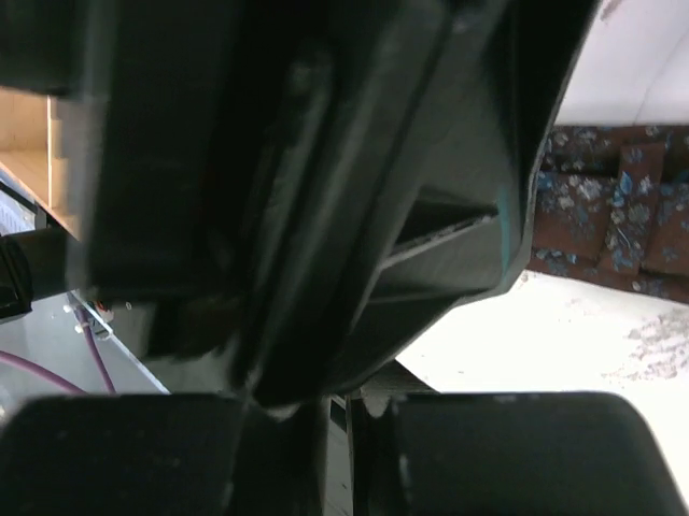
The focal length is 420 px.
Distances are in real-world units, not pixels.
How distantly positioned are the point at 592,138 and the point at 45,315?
23.74 inches

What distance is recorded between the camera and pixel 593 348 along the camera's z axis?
18.7cm

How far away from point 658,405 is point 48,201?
44.6cm

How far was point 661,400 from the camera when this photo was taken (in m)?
0.18

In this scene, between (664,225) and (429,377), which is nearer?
(664,225)

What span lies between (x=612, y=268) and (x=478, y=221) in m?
0.11

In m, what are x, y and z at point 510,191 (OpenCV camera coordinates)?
(0.035, -0.014, 0.087)

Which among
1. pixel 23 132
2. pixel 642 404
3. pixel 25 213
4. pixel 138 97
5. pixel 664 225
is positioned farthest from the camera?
pixel 25 213

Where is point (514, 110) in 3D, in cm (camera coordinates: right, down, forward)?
(3.0, -2.6, 7.3)

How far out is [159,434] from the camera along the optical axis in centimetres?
3.2

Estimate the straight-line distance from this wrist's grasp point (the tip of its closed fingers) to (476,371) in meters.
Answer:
0.11

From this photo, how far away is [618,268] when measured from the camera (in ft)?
0.53

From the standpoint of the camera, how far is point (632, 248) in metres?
0.15

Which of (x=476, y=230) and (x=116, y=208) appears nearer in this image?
(x=116, y=208)

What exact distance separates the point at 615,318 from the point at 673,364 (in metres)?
0.03

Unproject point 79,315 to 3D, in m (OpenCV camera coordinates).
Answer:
(-0.291, 0.062, 0.461)

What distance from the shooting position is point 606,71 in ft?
0.53

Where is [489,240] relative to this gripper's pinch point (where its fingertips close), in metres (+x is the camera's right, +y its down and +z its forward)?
(0.035, -0.025, -0.055)

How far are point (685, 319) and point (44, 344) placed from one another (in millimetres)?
661

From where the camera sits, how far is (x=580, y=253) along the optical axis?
16.9 centimetres

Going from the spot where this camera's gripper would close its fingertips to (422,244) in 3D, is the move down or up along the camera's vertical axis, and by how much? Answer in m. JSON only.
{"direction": "up", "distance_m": 0.023}

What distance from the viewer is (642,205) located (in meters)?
0.15

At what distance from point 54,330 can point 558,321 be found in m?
0.56

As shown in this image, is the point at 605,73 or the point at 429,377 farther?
the point at 429,377

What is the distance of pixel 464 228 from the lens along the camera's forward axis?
0.09 metres

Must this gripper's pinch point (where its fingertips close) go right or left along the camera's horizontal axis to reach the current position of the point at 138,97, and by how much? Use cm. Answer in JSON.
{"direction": "left", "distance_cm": 1.8}

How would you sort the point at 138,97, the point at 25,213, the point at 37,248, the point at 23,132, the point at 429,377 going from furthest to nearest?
the point at 25,213 > the point at 23,132 > the point at 37,248 > the point at 429,377 > the point at 138,97
